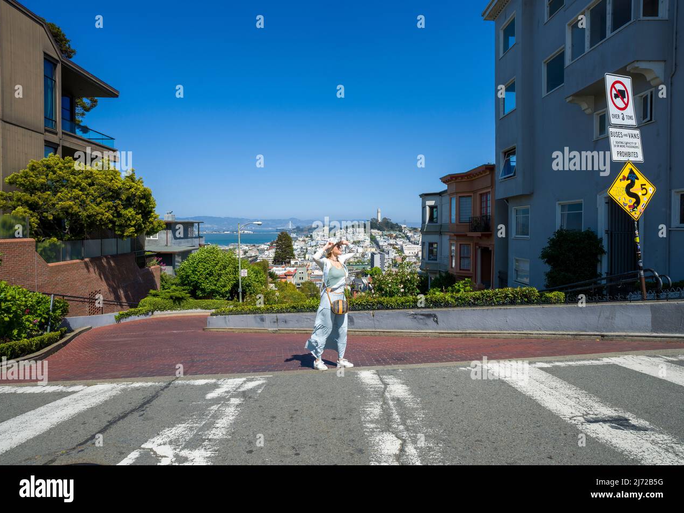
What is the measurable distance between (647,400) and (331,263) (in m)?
4.47

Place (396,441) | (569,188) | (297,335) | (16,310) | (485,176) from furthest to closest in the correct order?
(485,176)
(569,188)
(297,335)
(16,310)
(396,441)

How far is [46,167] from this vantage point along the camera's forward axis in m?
22.2

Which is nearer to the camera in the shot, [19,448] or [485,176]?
[19,448]

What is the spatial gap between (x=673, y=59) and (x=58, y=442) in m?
15.3

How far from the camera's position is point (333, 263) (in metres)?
7.14

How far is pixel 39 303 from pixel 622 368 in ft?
52.0

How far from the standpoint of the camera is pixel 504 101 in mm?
22030

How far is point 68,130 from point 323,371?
2777 centimetres

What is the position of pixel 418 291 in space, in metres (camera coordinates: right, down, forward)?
(3.70, 1.71, 21.77)

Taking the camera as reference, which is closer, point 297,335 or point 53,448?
point 53,448

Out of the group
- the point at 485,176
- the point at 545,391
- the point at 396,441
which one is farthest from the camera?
the point at 485,176

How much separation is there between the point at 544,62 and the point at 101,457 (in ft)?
67.6

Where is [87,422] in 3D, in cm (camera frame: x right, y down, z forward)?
(-286, 187, 505)

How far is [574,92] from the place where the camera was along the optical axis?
49.7 feet

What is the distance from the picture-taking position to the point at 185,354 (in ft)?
33.8

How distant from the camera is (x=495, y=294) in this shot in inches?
429

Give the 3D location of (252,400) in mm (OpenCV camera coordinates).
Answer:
(-1122, 1810, 5650)

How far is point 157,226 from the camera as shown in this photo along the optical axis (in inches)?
1076

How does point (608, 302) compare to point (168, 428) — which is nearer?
point (168, 428)

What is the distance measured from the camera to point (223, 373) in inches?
292

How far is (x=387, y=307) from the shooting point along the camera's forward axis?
1241cm

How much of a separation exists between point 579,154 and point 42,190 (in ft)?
78.0
